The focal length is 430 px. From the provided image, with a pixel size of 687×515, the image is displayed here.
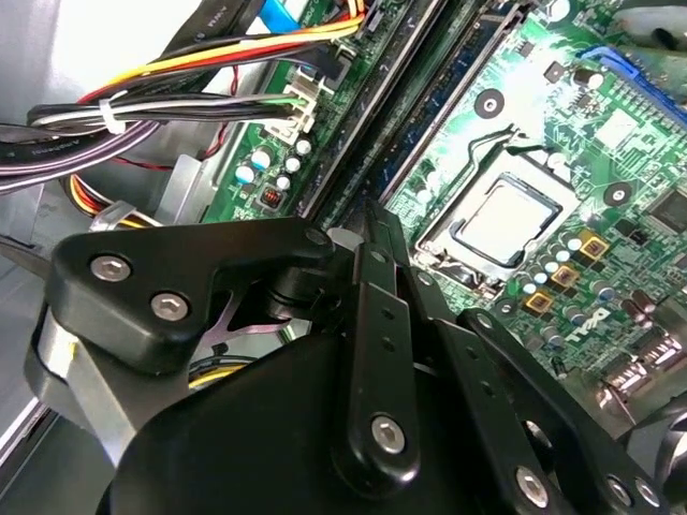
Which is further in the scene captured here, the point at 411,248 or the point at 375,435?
the point at 411,248

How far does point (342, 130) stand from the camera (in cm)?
16.9

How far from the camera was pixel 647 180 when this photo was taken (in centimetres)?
18.6

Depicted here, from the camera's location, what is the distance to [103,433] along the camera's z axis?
0.070 m

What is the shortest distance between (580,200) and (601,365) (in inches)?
4.47

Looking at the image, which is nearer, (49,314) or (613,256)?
(49,314)

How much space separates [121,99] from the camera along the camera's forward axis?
0.390 ft

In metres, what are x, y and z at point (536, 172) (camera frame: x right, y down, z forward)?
(0.083, -0.035, 0.181)

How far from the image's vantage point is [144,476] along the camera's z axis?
2.02 inches

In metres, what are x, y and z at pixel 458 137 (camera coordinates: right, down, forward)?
(0.049, -0.049, 0.178)

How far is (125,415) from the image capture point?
0.065 metres

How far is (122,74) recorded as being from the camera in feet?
0.393

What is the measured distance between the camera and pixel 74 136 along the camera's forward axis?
0.126 metres

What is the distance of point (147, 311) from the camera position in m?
0.070

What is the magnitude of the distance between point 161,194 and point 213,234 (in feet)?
0.415

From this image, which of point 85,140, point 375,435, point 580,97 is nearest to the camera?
point 375,435

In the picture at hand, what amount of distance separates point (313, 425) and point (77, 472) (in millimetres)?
194

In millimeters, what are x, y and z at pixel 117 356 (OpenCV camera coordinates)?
(-38, 17, 71)

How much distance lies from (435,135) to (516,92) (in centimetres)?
3.5

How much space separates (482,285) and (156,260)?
16.9 centimetres

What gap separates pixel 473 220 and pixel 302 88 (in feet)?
0.311

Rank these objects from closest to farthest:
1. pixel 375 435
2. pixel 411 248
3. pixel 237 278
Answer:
pixel 375 435 < pixel 237 278 < pixel 411 248

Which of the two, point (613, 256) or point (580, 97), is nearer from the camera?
point (580, 97)
